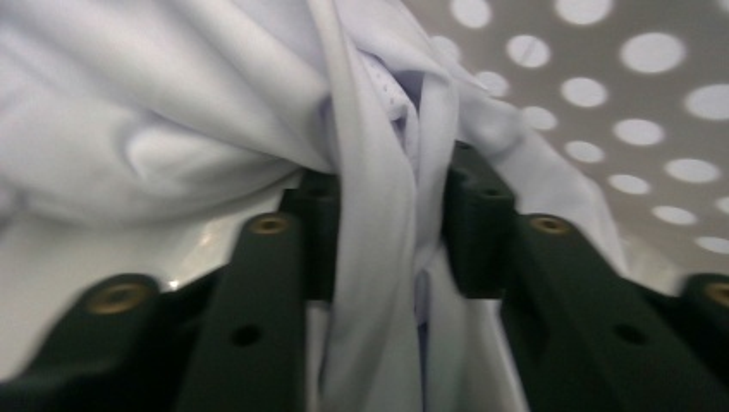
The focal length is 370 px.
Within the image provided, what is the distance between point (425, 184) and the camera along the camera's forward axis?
0.095 meters

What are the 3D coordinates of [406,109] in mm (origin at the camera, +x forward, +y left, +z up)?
(98, -11, 25)

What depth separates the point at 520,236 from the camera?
77 millimetres

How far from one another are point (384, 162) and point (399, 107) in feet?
0.061

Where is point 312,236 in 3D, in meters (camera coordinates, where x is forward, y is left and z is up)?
(0.083, 0.012, -0.007)

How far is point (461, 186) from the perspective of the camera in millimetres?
85

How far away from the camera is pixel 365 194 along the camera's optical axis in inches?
3.34

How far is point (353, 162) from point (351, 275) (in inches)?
1.00

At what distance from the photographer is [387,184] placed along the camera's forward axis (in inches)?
3.45

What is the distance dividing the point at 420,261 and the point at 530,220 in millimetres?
28

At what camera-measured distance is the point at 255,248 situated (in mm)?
73

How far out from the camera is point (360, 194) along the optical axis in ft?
0.276

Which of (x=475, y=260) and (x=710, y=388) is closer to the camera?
(x=710, y=388)

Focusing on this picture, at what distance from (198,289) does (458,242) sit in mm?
57

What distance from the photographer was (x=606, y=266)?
0.067 m

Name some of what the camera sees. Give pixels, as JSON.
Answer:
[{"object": "perforated basket wall", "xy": [604, 95]}]

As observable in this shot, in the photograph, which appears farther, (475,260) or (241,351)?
(475,260)

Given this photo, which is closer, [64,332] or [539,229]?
[64,332]
